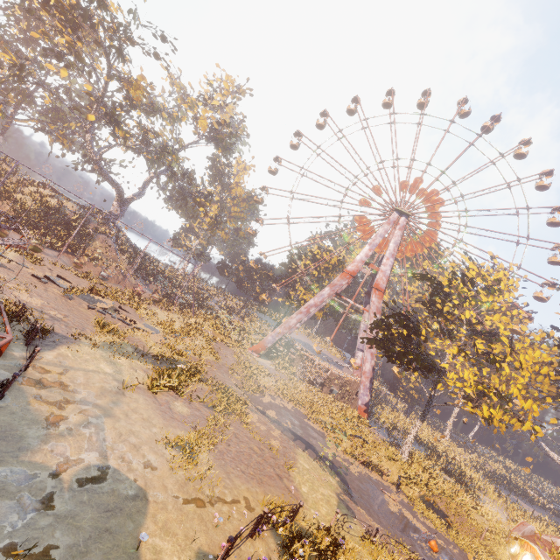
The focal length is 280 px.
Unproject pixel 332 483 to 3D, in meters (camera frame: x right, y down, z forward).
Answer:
(2.88, 11.27, 15.52)

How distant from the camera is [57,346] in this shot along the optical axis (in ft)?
40.8

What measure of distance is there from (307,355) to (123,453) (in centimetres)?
3038

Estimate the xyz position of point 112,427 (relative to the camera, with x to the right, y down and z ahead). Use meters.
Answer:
(-5.79, 5.10, 9.68)

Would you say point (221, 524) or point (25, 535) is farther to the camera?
point (221, 524)

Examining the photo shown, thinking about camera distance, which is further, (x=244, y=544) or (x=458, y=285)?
(x=458, y=285)

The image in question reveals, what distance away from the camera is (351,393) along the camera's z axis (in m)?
36.1

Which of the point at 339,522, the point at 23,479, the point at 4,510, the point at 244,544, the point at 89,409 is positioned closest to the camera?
the point at 4,510

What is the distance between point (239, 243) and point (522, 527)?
66.6 metres

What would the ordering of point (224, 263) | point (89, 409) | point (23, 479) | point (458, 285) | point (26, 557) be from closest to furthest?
point (26, 557) < point (23, 479) < point (89, 409) < point (458, 285) < point (224, 263)

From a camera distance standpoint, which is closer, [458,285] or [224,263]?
[458,285]

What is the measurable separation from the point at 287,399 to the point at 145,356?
1453cm

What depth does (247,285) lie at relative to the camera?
59.3 metres

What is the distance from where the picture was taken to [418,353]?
832 inches

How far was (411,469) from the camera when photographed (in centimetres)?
2225

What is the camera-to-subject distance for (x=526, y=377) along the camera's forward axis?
1734cm

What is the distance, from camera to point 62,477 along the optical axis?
281 inches

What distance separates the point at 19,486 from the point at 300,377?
102 ft

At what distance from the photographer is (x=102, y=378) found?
1201 centimetres

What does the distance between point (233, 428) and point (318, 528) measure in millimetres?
5518

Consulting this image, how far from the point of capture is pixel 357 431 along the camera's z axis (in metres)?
27.0

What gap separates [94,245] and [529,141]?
6138 cm

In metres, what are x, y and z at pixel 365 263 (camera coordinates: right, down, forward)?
(11.86, -2.25, 38.94)
